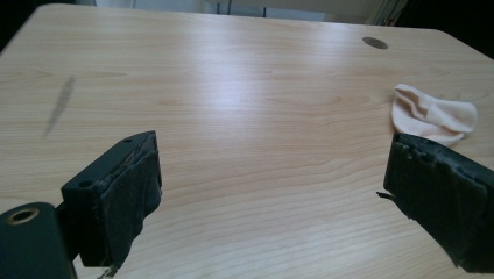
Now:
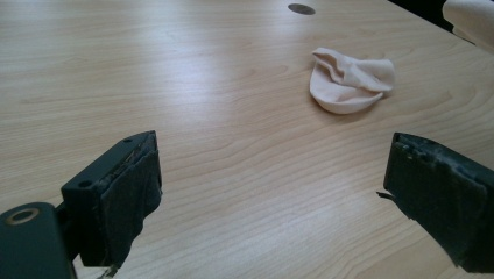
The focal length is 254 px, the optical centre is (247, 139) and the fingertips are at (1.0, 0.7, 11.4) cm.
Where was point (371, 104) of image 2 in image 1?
[452, 143]
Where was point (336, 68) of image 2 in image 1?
[418, 105]
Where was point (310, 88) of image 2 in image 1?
[393, 121]
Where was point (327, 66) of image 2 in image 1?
[409, 103]
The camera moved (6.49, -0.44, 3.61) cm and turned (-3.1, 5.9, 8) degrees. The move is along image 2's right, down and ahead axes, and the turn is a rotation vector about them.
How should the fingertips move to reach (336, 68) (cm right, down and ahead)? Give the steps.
Same point in image 1: (418, 105)
Lens distortion: small
Corrected for the turn = (418, 105) rotated by (3.1, -5.9, -8) degrees = (377, 73)
Parallax in x = 377 − 336 = 41 px
Pixels from centre = 377 − 247 = 130 px
Depth = (focal length × move right − pixels from centre × move ahead) ÷ parallax = (254 × 6.49 − 130 × 3.61) ÷ 41 = (1648.46 − 469.3) ÷ 41 = 1179.16 ÷ 41 = 28.8 cm
Right of the camera ≈ 10.2 cm
Down from the camera ≈ -8.2 cm
From the fingertips = (right, down, depth) − fingertips = (10.2, -8.2, 28.8) − (1.0, 0.7, 11.4) = (9.2, -8.9, 17.4) cm
Would closing now pinch that exact spot? no
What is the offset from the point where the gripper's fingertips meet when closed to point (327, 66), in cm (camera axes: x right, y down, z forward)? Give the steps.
Same point in image 1: (409, 103)
Lens distortion: small
Corrected for the turn = (409, 103) rotated by (3.1, -5.9, -8) degrees = (369, 72)
Parallax in x = 369 − 327 = 42 px
Pixels from centre = 369 − 247 = 122 px
Depth = (focal length × move right − pixels from centre × move ahead) ÷ parallax = (254 × 6.49 − 122 × 3.61) ÷ 42 = (1648.46 − 440.42) ÷ 42 = 1208.04 ÷ 42 = 28.8 cm
Right of the camera = (x − centre x) × depth ÷ focal length = (327 − 247) × 28.8 ÷ 254 = 9.1 cm
Down from the camera = (y − centre y) × depth ÷ focal length = (66 − 139) × 28.8 ÷ 254 = -8.3 cm
From the fingertips = (right, down, depth) − fingertips = (9.1, -8.3, 28.8) − (1.0, 0.7, 11.4) = (8.1, -9.0, 17.4) cm
Would closing now pinch that exact spot? no
